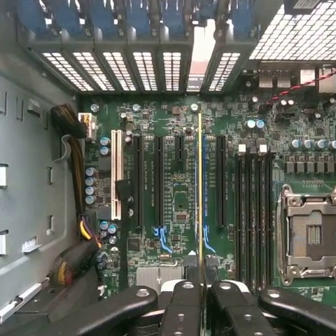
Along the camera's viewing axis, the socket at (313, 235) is 27.0 centimeters out.
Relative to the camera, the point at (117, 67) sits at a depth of 21.2 centimeters.
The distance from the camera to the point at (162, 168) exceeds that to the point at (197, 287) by 16.0 centimeters.
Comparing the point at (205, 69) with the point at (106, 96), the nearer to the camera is the point at (205, 69).
